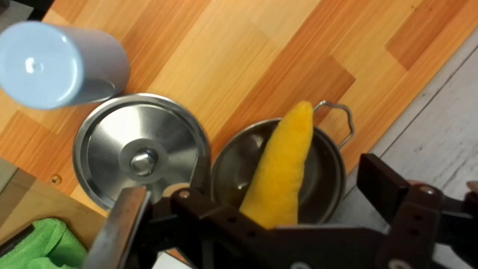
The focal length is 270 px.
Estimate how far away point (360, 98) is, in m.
0.216
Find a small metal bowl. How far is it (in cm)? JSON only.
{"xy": [321, 193], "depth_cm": 22.0}
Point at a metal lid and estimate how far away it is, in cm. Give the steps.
Position in the image: (142, 146)
Opposite edges: (74, 166), (203, 131)
Apparent span = √((203 − 74)² + (166 − 131)²) = 134 px
True span ≈ 9.7 cm
Depth = focal length × true span / apparent span = 270 × 9.7 / 134 = 19.5 cm
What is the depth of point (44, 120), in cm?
19.2
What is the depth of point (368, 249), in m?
0.085
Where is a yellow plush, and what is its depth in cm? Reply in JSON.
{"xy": [269, 206], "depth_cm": 17.9}
